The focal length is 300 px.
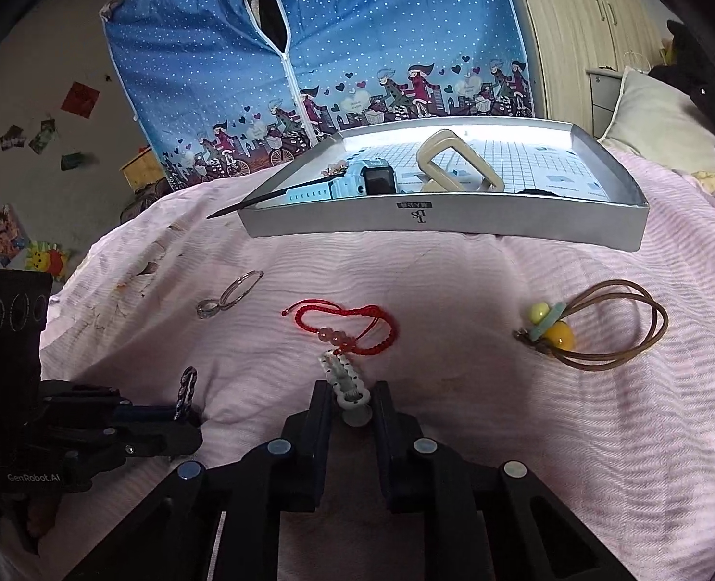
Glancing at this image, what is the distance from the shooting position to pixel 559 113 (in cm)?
74.3

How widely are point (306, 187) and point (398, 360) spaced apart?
0.21m

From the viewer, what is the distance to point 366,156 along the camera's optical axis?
0.38 m

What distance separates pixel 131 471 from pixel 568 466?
7.96 inches

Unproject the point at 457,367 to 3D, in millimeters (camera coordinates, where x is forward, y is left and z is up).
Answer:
(120, -44, -33)

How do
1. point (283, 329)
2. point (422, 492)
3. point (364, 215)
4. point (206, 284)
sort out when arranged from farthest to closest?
point (206, 284)
point (364, 215)
point (283, 329)
point (422, 492)

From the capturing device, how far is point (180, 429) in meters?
0.11

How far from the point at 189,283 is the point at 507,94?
105.1cm

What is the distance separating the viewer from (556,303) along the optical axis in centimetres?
12.8

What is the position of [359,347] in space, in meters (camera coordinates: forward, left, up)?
(0.144, -0.001, -0.028)

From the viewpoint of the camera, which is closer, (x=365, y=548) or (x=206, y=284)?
(x=365, y=548)

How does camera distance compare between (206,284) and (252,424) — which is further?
(206,284)

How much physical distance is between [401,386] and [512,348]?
5.4cm

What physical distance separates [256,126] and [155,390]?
3.417 feet

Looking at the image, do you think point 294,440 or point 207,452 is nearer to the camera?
point 294,440

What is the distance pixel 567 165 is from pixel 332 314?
29.1cm

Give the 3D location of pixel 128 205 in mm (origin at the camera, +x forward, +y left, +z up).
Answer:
(1272, 1306, 524)

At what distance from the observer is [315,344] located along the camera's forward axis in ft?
0.51

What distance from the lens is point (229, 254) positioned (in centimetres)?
27.3

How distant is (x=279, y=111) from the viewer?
2.846ft

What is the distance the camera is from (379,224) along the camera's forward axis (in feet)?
0.70

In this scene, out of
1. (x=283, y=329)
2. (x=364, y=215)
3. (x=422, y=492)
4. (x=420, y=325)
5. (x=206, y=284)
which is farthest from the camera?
(x=206, y=284)

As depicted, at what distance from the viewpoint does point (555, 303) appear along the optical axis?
5.07 inches
